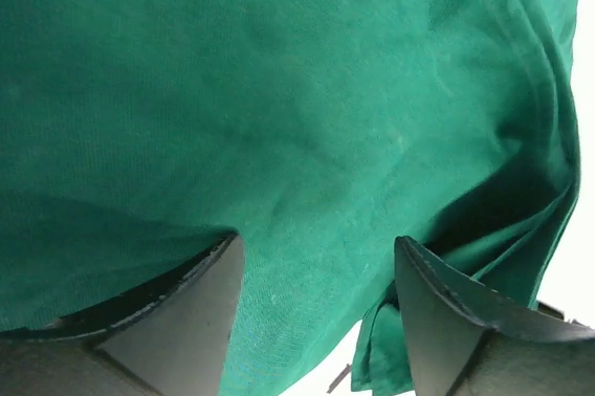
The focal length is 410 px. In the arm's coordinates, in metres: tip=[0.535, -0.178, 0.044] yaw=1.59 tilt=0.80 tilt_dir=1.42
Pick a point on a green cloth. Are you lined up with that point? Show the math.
Green cloth: at (327, 97)
Where the gripper would land if lowered straight down: (291, 215)
Gap right in the image ≈ 0.022 m
Gap up in the image ≈ 0.044 m
Image right, in the arm's axes = (cos(yaw), sin(yaw)) = (cos(1.59), sin(1.59)) = (-0.019, 1.000)
Image up, in the arm's axes = (-sin(yaw), cos(yaw)) = (-1.000, -0.019)
Move = gap right * image right + gap up * image up = 0.022 * (-0.019, 1.000) + 0.044 * (-1.000, -0.019) = (-0.044, 0.021) m
Goal = tip + move = (0.535, -0.178) + (-0.044, 0.021) = (0.491, -0.157) m
Length of the move = sqrt((-0.044)^2 + 0.021^2) = 0.049 m
Lined up (within 0.02 m)? 0.049 >= 0.02, so no
